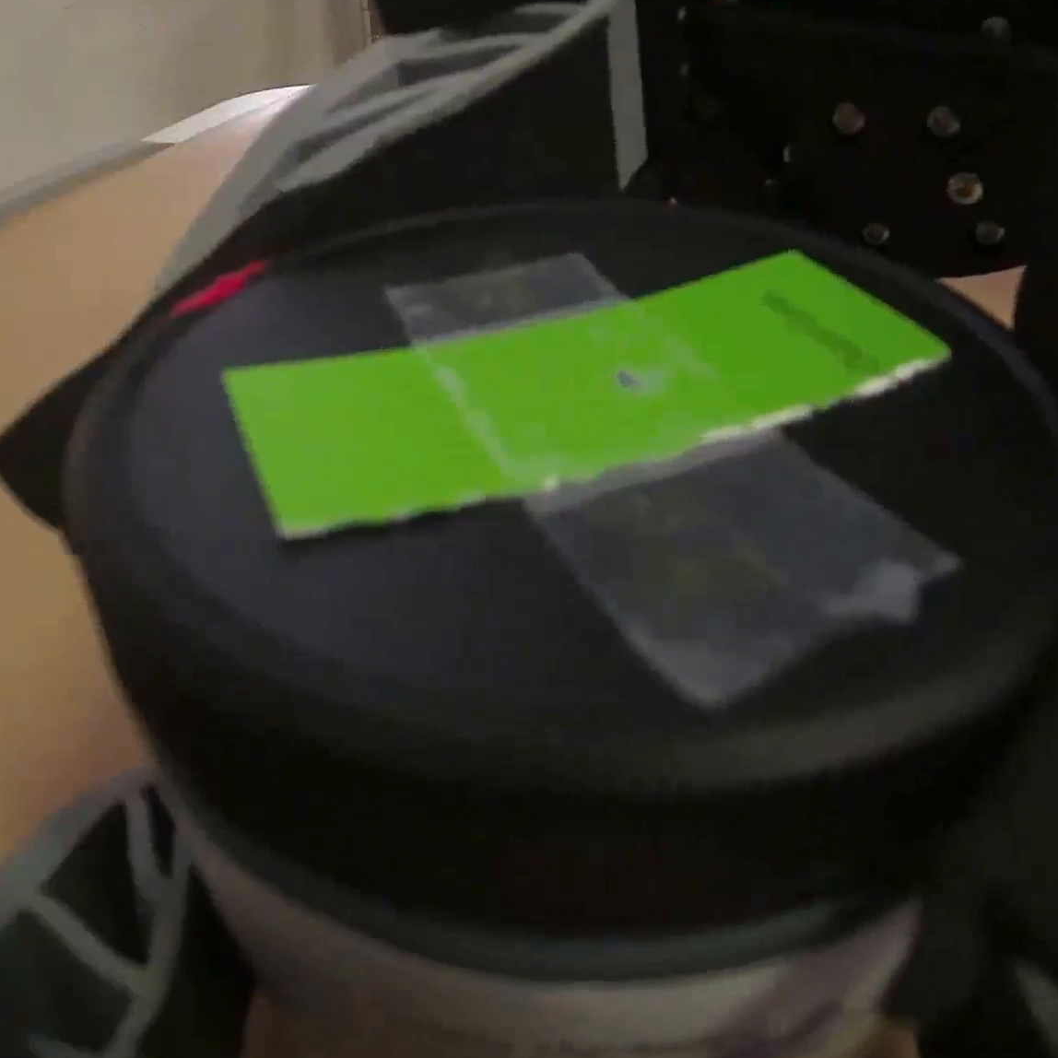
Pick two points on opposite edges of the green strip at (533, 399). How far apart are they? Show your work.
Physical size ≈ 5.6 cm
Edge pixels: (251, 459), (910, 320)
Apparent size = √((910 − 251)² + (459 − 320)²) = 673 px
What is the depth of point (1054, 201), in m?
0.083
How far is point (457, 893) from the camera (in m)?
0.050
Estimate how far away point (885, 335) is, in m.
0.076
